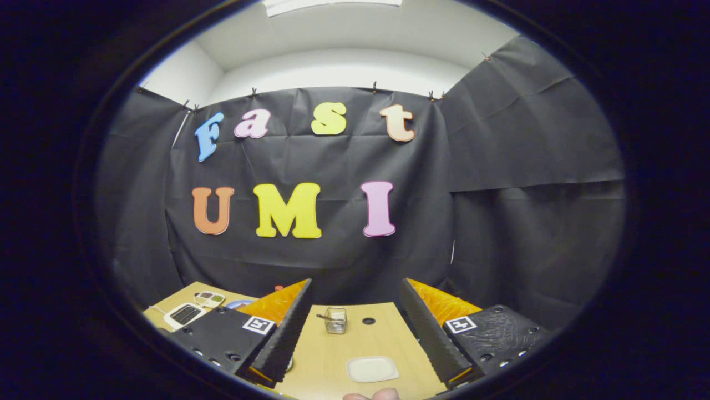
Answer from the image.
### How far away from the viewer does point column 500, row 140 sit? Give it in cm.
~52.2 centimeters.

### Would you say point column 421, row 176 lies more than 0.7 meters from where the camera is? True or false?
True.

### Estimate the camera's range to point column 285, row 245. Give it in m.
~0.844 meters.

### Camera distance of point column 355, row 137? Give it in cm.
~90.5 centimeters.

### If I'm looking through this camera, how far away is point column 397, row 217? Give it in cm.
~90.4 centimeters.

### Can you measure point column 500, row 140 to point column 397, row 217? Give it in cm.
~66.9 centimeters.

